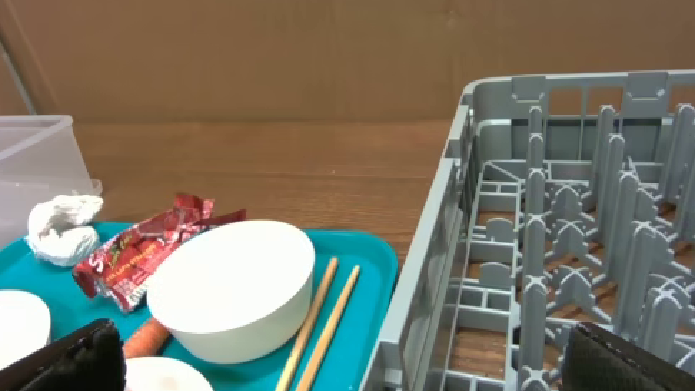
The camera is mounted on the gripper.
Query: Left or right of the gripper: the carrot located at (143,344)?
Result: Left.
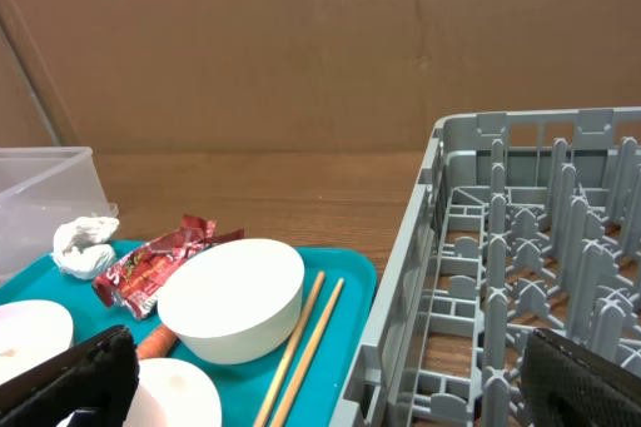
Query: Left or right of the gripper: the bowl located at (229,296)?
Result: Left.
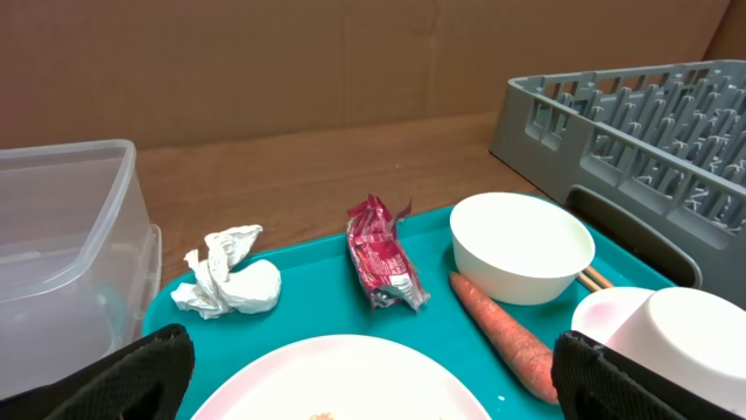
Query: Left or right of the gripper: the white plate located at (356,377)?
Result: Left.
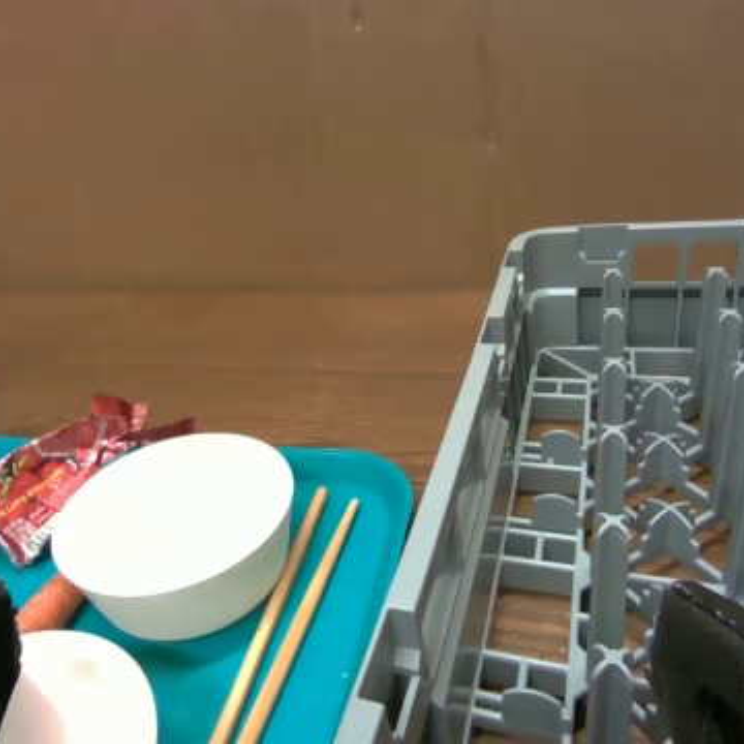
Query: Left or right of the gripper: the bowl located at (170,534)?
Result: Left.
